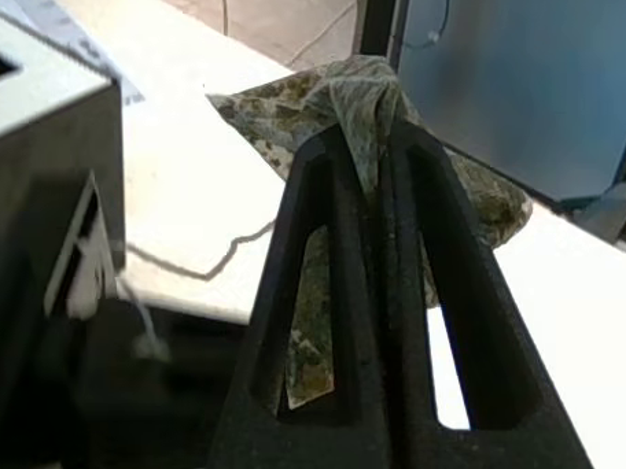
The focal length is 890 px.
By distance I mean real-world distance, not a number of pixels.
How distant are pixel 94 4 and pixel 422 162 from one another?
846 millimetres

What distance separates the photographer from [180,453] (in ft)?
0.624

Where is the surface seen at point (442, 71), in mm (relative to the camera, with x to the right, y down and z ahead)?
(311, -394, 2110)

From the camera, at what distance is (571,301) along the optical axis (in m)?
0.634

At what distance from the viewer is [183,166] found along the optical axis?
0.711 meters

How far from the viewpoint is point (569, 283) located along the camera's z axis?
25.56 inches

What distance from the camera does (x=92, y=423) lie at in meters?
0.183

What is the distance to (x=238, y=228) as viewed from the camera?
25.94 inches

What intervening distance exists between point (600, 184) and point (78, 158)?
1.693 metres

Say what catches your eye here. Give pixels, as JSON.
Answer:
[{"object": "grey-green tea bag", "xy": [363, 95]}]

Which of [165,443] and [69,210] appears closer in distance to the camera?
[165,443]

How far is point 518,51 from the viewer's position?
6.415 feet

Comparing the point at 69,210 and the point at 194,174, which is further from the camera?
the point at 194,174

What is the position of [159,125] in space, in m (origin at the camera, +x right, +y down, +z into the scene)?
(-0.131, -0.094, 0.751)

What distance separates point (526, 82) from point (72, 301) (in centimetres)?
190.3

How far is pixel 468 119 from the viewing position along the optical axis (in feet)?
7.037

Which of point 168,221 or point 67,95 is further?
point 168,221

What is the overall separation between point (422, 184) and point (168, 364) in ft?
0.300
